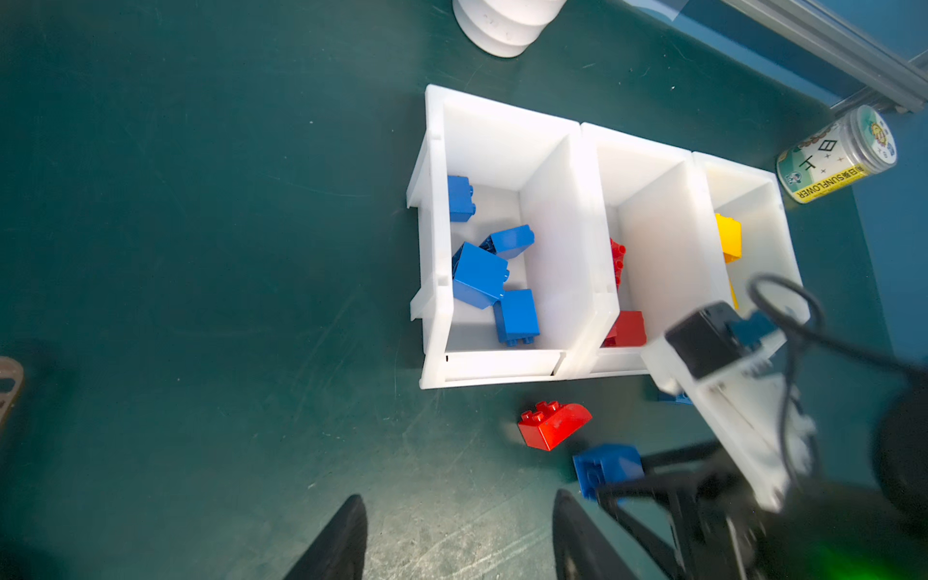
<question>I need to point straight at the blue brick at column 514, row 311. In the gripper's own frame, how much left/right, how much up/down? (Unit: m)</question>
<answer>right: 0.048 and down: 0.035</answer>
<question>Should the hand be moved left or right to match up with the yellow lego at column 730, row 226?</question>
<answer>right</answer>
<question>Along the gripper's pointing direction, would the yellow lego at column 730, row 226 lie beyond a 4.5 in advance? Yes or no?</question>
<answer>yes</answer>
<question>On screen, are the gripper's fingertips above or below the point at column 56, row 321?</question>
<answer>below</answer>
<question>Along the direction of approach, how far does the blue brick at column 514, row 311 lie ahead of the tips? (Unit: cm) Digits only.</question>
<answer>17.5</answer>
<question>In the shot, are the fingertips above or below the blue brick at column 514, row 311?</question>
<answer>below</answer>
